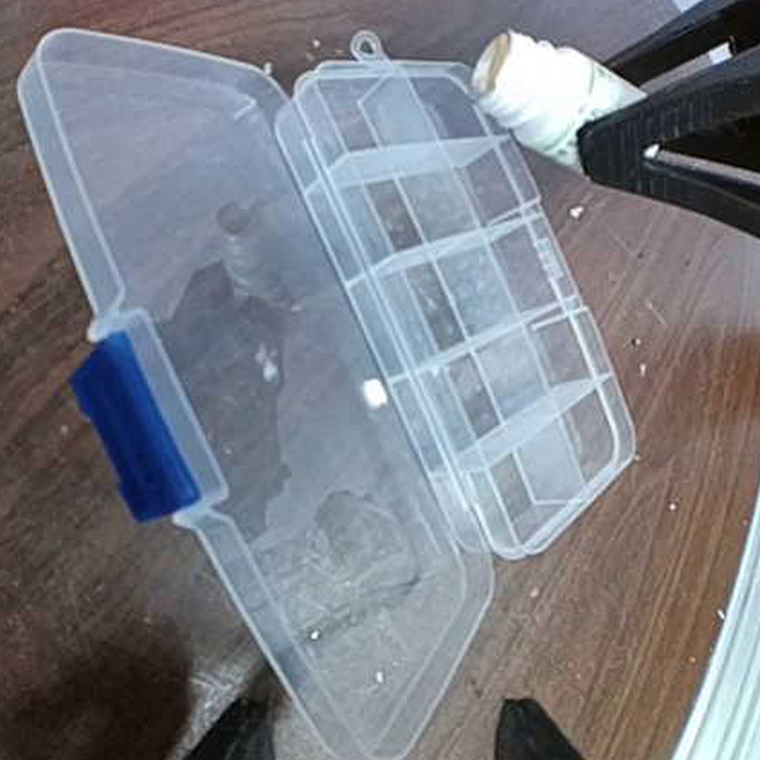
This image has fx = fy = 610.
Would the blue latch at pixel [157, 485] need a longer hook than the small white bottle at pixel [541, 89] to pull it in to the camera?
no
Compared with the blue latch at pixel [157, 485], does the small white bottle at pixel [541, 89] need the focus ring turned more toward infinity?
yes
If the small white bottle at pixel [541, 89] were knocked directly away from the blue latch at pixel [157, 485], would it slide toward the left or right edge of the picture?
right
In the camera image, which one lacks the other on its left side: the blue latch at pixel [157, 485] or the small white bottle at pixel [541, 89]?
the blue latch
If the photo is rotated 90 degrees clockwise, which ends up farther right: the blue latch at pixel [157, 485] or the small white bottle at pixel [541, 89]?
the small white bottle
